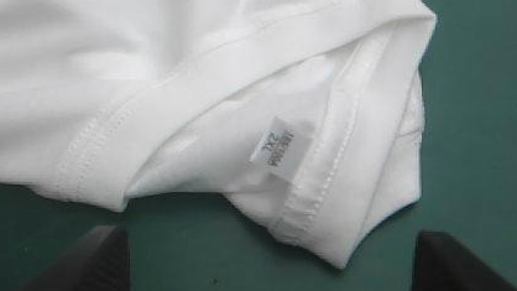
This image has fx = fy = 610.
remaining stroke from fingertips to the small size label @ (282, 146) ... 0.07 metres.
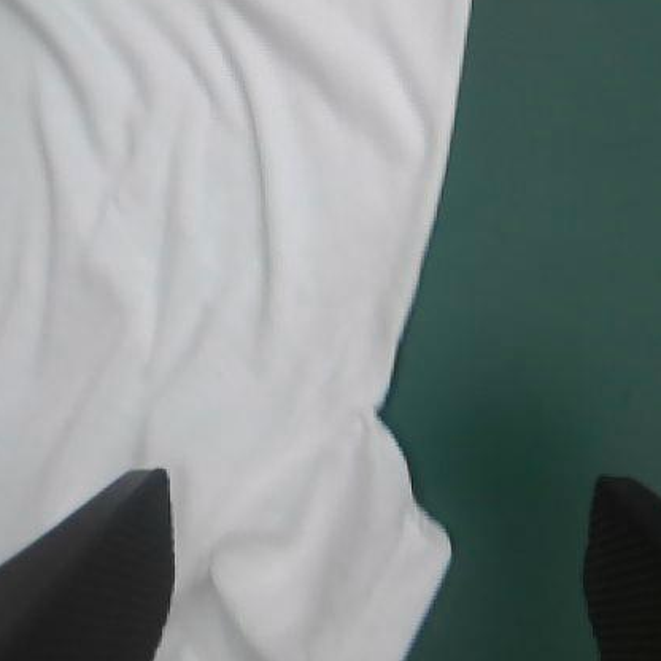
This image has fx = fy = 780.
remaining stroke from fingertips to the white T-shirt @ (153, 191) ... 0.27 metres.
